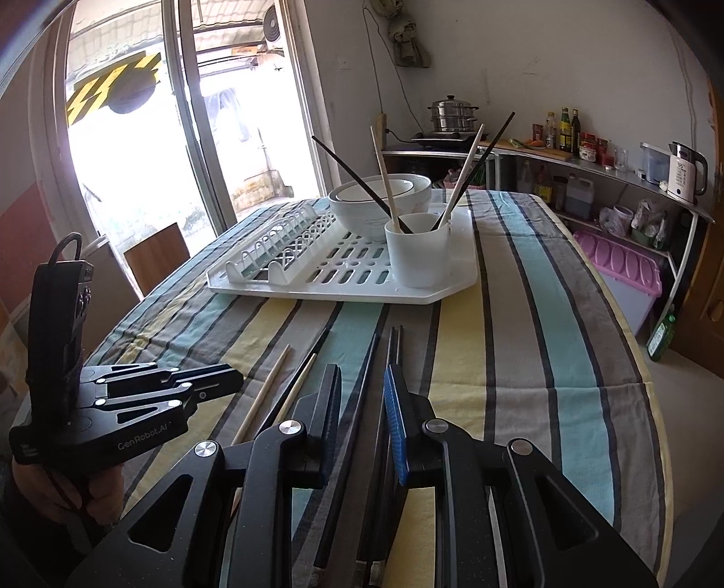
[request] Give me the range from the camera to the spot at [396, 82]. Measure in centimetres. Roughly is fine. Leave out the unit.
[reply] 135
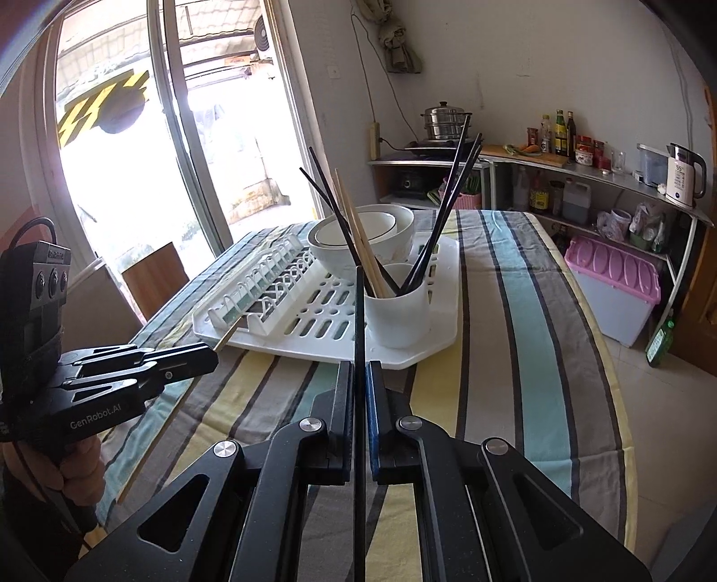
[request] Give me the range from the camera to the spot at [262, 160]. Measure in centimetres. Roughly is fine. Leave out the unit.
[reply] 285
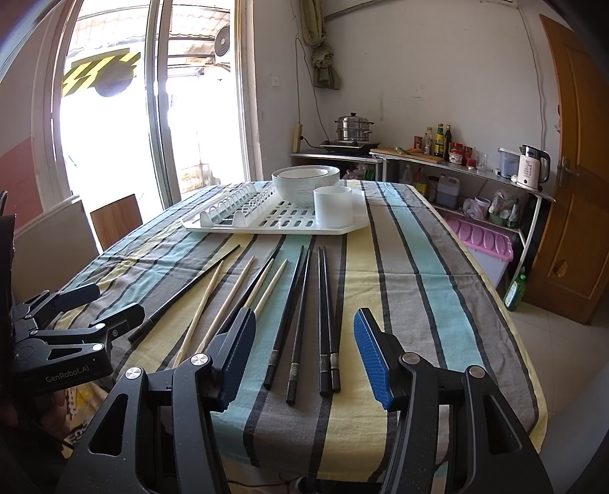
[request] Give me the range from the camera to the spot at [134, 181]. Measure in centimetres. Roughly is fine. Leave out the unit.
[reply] 107
